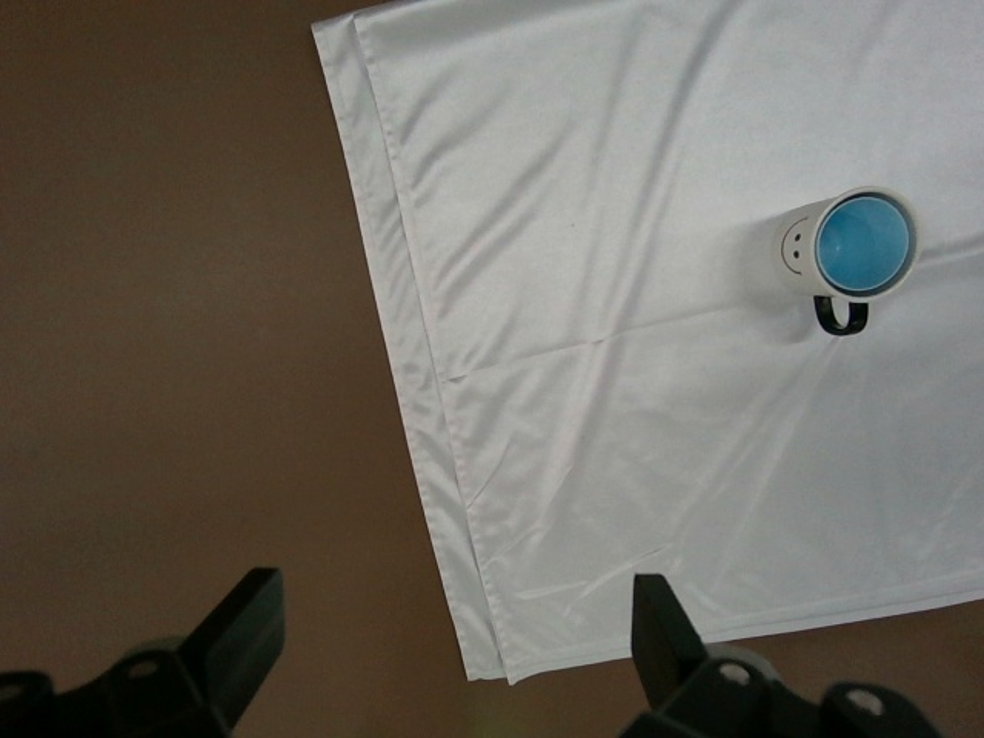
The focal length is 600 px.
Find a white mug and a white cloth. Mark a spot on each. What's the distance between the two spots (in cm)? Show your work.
White mug: at (849, 246), depth ≈ 55.2 cm
White cloth: at (575, 169), depth ≈ 56.5 cm
Offset across the image ≈ 26.5 cm
Depth offset = 56.5 − 55.2 = 1.3 cm
Straight-line distance = √(offset across the image² + depth offset²) = √(26.5² + 1.3²) = 26.5 cm
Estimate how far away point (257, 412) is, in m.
0.606
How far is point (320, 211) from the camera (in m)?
0.574
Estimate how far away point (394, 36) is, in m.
0.545
